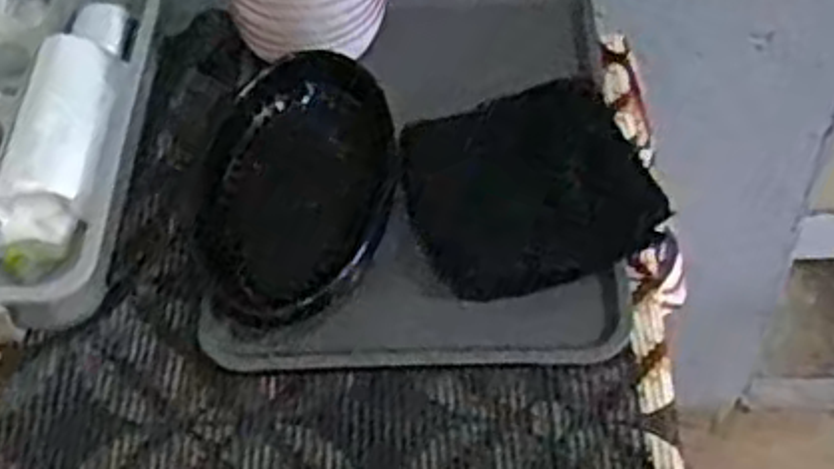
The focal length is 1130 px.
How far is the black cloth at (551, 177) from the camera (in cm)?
77.3
